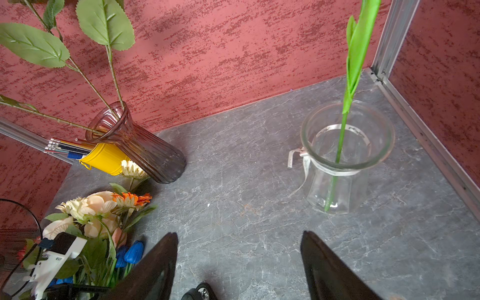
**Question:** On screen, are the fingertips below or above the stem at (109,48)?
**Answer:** Below.

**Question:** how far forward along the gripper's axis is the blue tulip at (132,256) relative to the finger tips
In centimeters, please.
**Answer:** 17.1

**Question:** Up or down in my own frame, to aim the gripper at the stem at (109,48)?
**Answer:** up

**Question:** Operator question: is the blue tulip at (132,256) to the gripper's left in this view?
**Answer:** Yes.

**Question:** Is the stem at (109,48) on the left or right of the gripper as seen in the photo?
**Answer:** left

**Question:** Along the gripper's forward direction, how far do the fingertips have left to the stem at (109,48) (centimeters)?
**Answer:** 26.1

